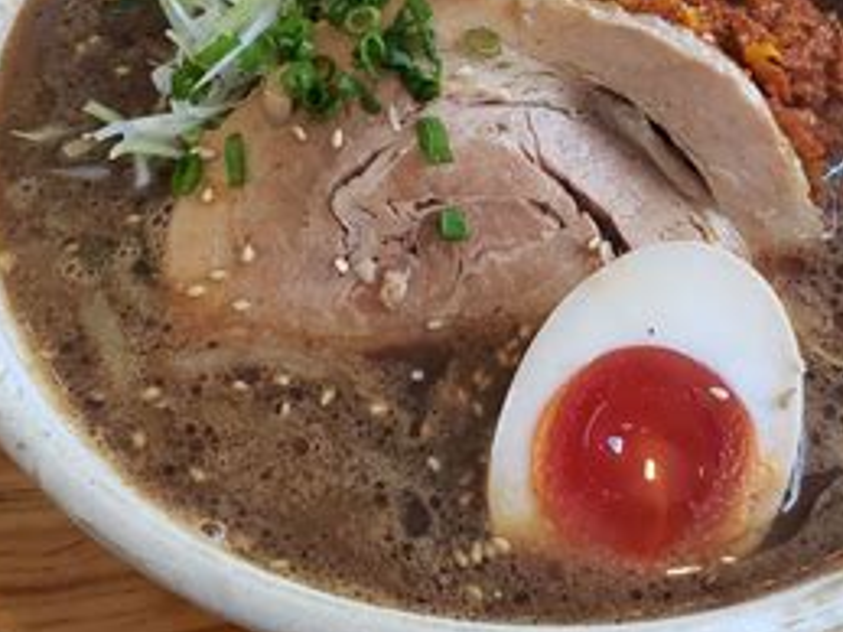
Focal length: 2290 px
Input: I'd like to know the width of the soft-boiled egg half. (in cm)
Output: The soft-boiled egg half: about 4.6 cm.
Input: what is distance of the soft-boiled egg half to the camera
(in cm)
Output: The depth is 35.6 cm.
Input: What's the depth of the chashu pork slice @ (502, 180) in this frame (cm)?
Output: Close to 38.2 cm.
